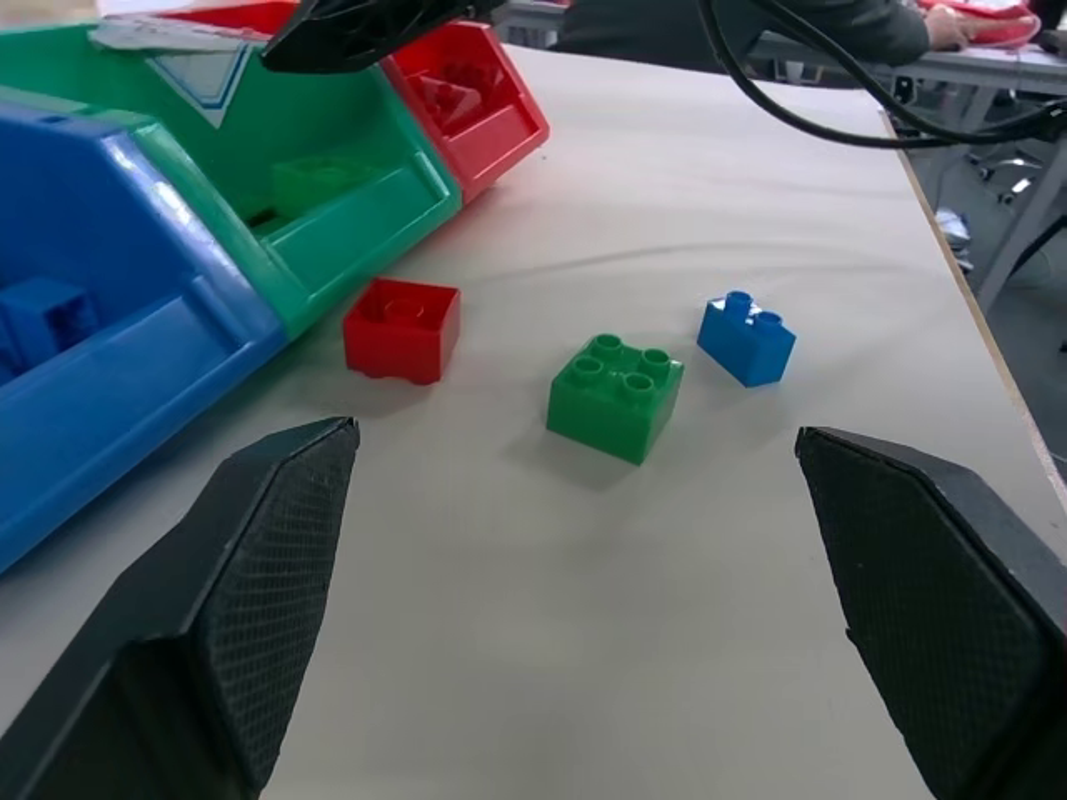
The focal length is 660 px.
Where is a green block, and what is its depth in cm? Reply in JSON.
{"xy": [612, 399], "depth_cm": 19.4}
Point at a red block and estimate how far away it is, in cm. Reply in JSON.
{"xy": [402, 329], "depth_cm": 21.0}
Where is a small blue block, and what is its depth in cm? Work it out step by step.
Location: (746, 337)
Edge pixels: (707, 304), (784, 370)
Size in the image = √((784 - 707)² + (370 - 304)²) = 101 px
Physical size ≈ 3.7 cm
Distance from the camera = focal length · physical size / size in the image = 660 · 3.7 / 101 = 24.2 cm
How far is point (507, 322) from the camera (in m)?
0.261
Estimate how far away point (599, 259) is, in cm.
31.2
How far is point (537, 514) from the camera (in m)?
0.182
